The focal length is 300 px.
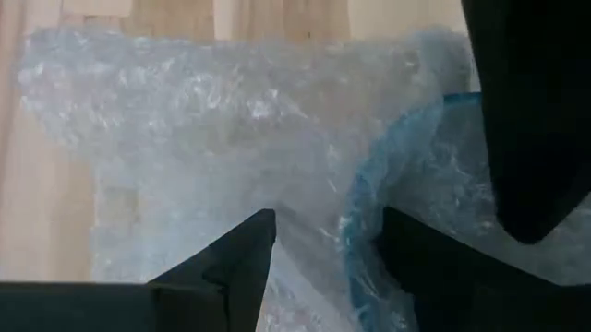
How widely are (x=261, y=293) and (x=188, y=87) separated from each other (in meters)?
0.11

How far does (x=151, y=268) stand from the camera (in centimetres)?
13.9

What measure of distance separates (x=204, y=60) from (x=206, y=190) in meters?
0.07

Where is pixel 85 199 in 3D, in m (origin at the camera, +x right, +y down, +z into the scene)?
(-0.107, 0.016, 0.149)

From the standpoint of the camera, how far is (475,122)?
10.6 cm

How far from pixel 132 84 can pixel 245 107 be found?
0.06m

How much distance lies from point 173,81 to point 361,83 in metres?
0.10

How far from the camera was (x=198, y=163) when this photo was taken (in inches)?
5.66

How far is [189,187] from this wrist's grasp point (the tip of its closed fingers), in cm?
7.1

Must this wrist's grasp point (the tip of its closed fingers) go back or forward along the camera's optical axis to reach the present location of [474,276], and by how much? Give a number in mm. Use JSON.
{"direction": "back", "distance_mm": 50}

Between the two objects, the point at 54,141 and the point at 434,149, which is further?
the point at 54,141

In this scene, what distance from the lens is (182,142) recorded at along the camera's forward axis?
0.15 metres

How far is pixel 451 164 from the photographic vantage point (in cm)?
10.6

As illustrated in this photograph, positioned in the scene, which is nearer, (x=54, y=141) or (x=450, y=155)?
(x=450, y=155)

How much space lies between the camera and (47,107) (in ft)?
0.49

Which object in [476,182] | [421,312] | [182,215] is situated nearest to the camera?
[421,312]

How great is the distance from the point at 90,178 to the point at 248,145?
3.34 inches

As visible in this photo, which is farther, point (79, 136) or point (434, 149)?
point (79, 136)

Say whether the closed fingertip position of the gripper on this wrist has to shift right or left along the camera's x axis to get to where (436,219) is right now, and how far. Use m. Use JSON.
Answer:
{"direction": "right", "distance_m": 0.038}

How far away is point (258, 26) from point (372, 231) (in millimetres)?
125

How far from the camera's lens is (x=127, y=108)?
0.15 meters

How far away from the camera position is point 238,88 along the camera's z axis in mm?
147

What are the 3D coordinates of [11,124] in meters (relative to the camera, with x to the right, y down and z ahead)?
(-0.144, -0.021, 0.149)

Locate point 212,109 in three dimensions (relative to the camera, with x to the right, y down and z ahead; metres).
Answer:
(-0.041, -0.029, 0.146)

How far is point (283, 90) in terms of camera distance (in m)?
0.14

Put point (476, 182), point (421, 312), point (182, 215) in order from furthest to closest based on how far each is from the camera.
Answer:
1. point (182, 215)
2. point (476, 182)
3. point (421, 312)

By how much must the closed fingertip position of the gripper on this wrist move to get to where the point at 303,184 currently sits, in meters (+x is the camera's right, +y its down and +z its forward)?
(-0.008, -0.011, 0.021)
